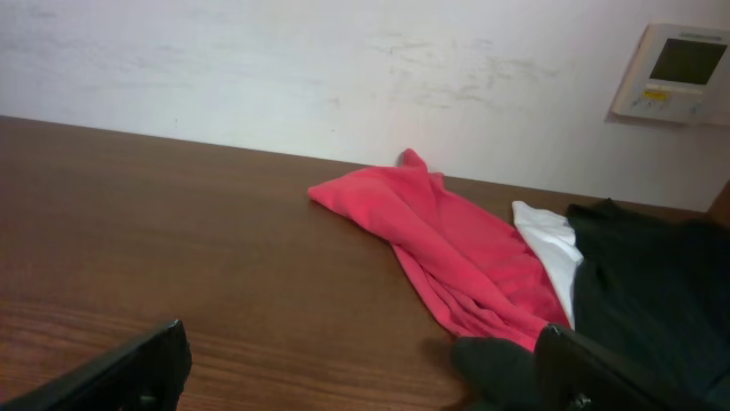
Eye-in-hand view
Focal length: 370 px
Query: How far is the white shirt at x=551, y=254 from where the picture was taken? Answer in a sentence.
Result: Looking through the camera, the white shirt at x=551, y=254 is about 41.5cm away.
Query: Estimate the distance from the camera to the wall control panel at x=675, y=70. Answer in a sentence.
Result: The z-distance from the camera to the wall control panel at x=675, y=70 is 51.1cm.
Query: If you measured straight from the black shirt at x=655, y=284 to the wall control panel at x=675, y=70 with a ruler, what would you get? Answer in a sentence.
Result: The distance of the black shirt at x=655, y=284 from the wall control panel at x=675, y=70 is about 31.7cm.
Query: how much deeper in the frame is pixel x=264, y=178 than pixel x=330, y=357
Answer in a sentence.
Result: The additional distance from the camera to pixel x=264, y=178, beyond pixel x=330, y=357, is 25.8cm.
Query: In this picture, how far from the camera is pixel x=672, y=289? Answer in a sentence.
Result: The z-distance from the camera to pixel x=672, y=289 is 40.2cm.
Query: what depth is pixel x=161, y=180 at
Answer in a sentence.
Result: The estimated depth of pixel x=161, y=180 from the camera is 50.5cm.
Query: Can you tell me whether pixel x=113, y=223 or pixel x=441, y=147 is closer to the camera? Answer in a sentence.
Result: Between pixel x=113, y=223 and pixel x=441, y=147, the one that comes first in depth is pixel x=113, y=223.
